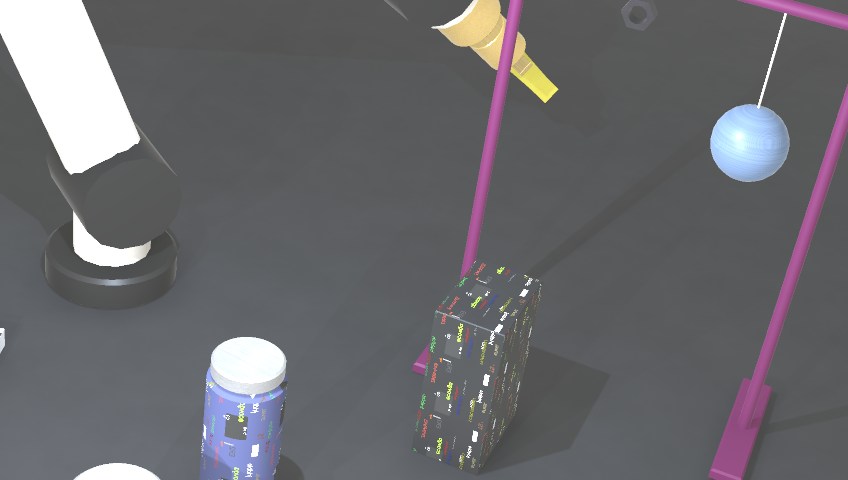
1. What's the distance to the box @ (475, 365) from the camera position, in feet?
4.0 feet
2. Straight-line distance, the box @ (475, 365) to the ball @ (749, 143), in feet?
1.0 feet
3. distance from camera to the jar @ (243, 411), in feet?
3.7 feet
